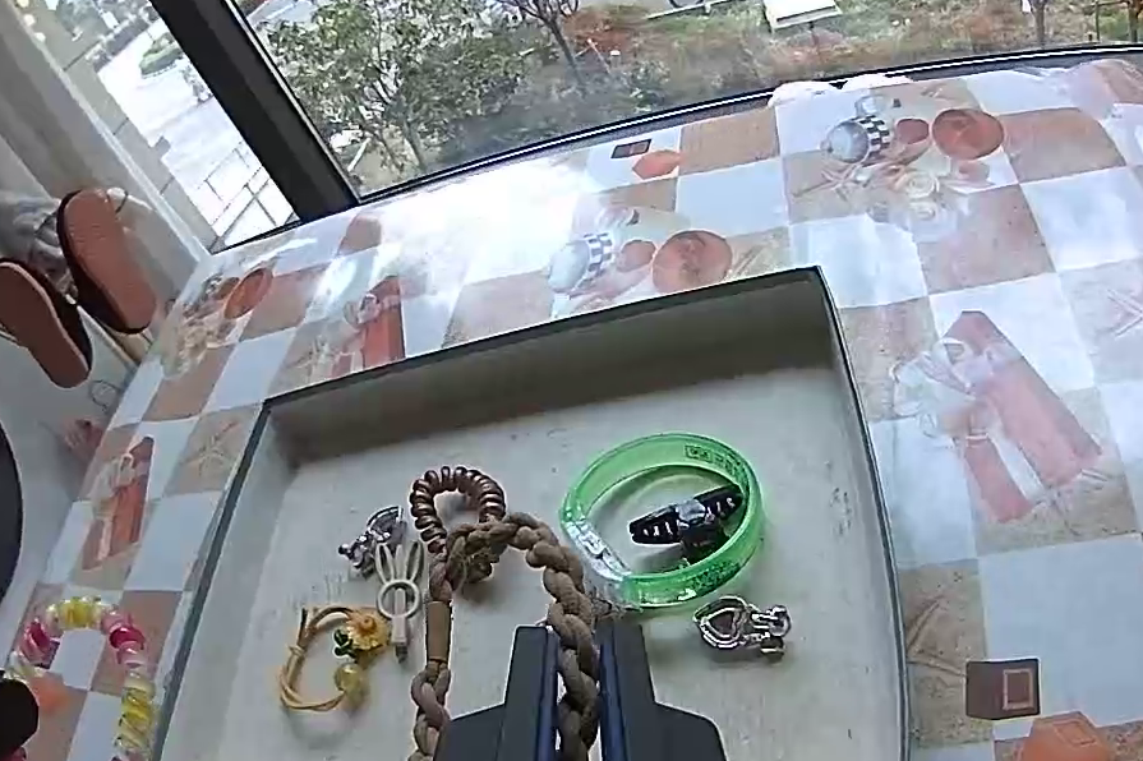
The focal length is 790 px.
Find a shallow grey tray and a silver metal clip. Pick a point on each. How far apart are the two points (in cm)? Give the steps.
Shallow grey tray: pixel (743, 363), depth: about 33.1 cm
Silver metal clip: pixel (729, 622), depth: about 26.0 cm
Offset in the image plane: about 9.8 cm
Depth offset = 33.1 - 26.0 = 7.1 cm
Total distance = sqrt(offset in the image plane^2 + depth offset^2) = sqrt(9.8^2 + 7.1^2) = 12.1 cm
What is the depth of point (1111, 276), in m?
0.277
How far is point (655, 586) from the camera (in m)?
0.259
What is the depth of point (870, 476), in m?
0.246
